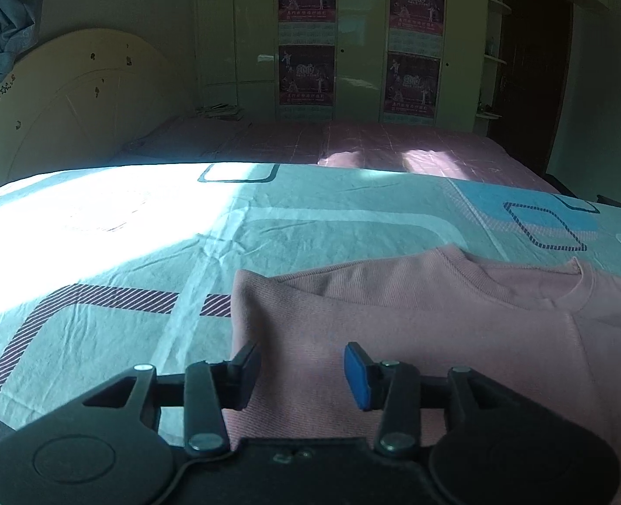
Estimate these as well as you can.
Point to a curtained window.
I can't spot any curtained window.
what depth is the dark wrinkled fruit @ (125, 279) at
I can't spot any dark wrinkled fruit.
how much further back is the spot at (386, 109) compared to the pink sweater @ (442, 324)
198.3 cm
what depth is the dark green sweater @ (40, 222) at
No dark green sweater in view, so I can't say.
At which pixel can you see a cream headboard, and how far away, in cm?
(71, 106), 88.7 cm
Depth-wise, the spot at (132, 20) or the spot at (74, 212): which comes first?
the spot at (74, 212)
